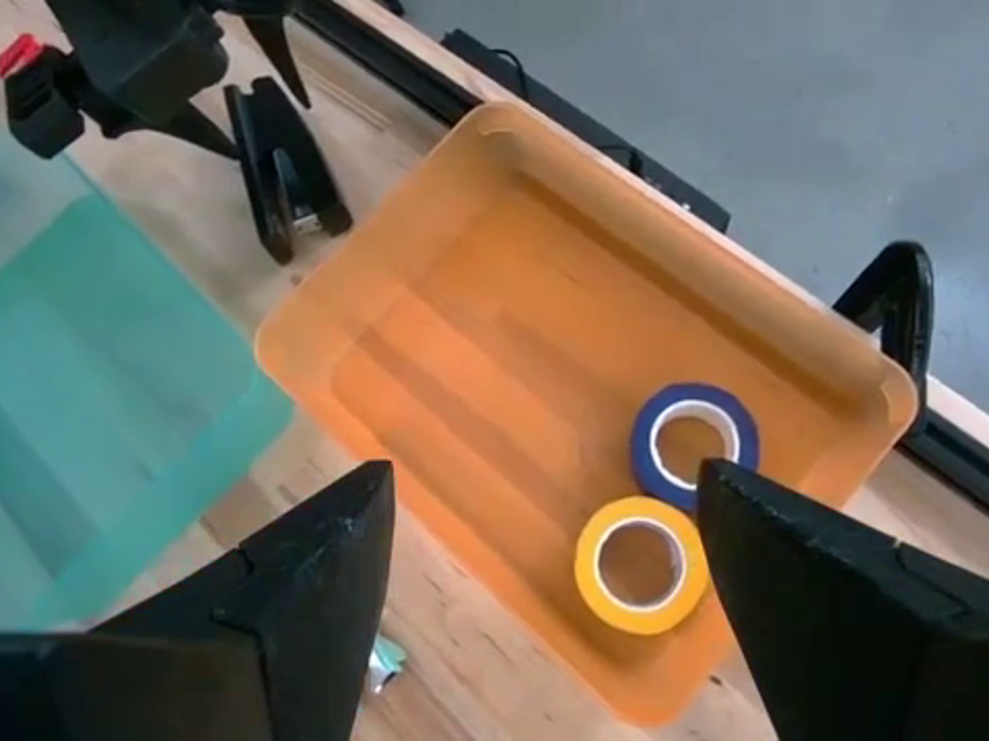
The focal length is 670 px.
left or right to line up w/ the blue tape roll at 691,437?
Hmm, right.
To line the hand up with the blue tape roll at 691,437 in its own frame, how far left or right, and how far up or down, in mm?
Aligning the claw with the blue tape roll at 691,437 in the end effector's frame takes 93 millimeters to the right and 99 millimeters down.
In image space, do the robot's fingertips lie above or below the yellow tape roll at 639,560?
In the shot, the robot's fingertips are above the yellow tape roll at 639,560.
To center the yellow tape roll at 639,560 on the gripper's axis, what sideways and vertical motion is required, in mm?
You'd move 63 millimeters to the right and 150 millimeters down.
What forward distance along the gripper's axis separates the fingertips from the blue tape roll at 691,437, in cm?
Around 21.9 centimeters to go.
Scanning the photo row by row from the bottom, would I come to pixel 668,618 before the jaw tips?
Yes.
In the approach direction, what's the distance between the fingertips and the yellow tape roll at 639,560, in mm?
183 millimeters forward.
